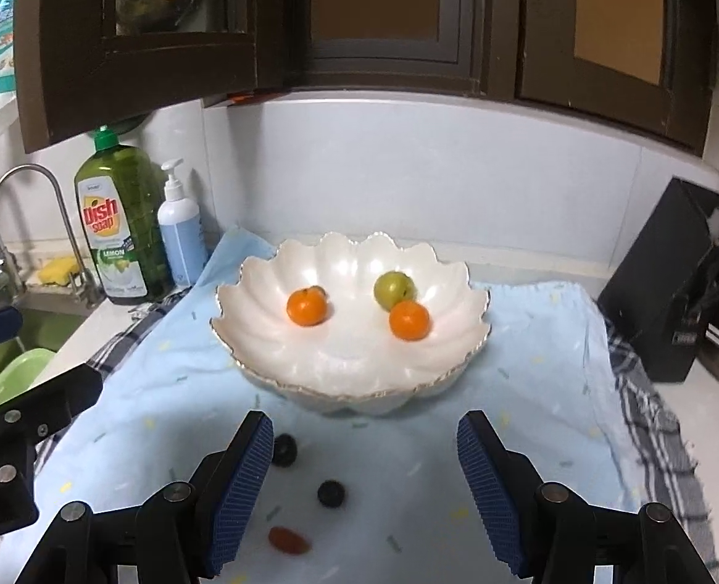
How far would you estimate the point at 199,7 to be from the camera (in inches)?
13.83

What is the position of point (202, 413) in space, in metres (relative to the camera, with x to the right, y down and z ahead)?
(-0.153, 0.116, 0.332)

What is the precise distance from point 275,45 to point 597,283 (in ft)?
1.847

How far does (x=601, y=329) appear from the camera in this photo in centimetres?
41.2

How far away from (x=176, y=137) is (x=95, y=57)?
0.910ft

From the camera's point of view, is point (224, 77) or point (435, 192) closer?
point (224, 77)

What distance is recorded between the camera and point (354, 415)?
0.339 metres

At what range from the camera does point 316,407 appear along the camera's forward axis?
12.25 inches

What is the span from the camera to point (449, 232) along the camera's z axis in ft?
1.661

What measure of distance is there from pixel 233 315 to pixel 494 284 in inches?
13.77

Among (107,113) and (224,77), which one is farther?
(224,77)

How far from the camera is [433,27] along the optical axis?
481 mm

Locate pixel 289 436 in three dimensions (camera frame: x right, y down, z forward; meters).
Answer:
(-0.058, 0.119, 0.296)

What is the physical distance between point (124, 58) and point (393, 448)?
406mm

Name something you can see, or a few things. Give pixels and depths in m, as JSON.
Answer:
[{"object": "white scalloped bowl", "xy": [261, 352], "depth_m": 0.388}, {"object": "green fruit", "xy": [394, 290], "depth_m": 0.442}]

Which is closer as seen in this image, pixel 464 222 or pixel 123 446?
pixel 123 446

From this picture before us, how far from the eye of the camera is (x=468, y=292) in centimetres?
41.1

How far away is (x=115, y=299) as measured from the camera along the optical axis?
487 mm
